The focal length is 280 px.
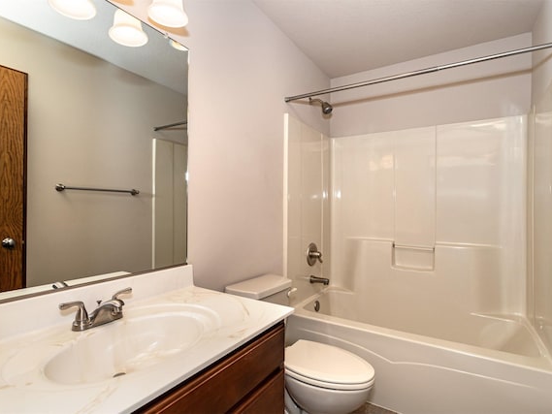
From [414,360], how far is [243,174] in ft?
4.57

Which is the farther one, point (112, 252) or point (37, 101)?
point (112, 252)

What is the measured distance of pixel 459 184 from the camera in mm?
2226

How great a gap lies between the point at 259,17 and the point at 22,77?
4.61 ft

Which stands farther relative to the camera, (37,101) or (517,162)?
(517,162)

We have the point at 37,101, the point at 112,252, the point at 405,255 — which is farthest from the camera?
the point at 405,255

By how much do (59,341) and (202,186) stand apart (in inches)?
31.7

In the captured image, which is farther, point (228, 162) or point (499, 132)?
point (499, 132)

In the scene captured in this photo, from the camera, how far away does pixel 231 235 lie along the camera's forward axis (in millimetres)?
1555

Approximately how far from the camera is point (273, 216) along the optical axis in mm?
1921

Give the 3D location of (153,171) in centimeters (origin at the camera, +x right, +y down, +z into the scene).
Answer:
(-52, -15, 120)

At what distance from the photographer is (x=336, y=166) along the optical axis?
2748 millimetres

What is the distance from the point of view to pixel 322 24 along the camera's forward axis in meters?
1.94

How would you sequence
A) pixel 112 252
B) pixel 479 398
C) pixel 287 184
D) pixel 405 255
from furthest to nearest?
1. pixel 405 255
2. pixel 287 184
3. pixel 479 398
4. pixel 112 252

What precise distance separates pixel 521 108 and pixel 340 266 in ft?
6.09

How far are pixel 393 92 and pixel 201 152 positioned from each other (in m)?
2.01

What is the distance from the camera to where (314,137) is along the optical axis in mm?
2454

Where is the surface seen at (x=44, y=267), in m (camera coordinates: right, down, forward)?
(-0.73, 0.19, 0.87)

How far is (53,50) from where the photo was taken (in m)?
0.89

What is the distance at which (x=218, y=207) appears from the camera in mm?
1474

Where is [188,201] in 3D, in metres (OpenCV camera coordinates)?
(-0.41, -0.03, 1.31)

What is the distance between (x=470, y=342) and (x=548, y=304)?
698 millimetres

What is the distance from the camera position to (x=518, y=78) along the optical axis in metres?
2.12
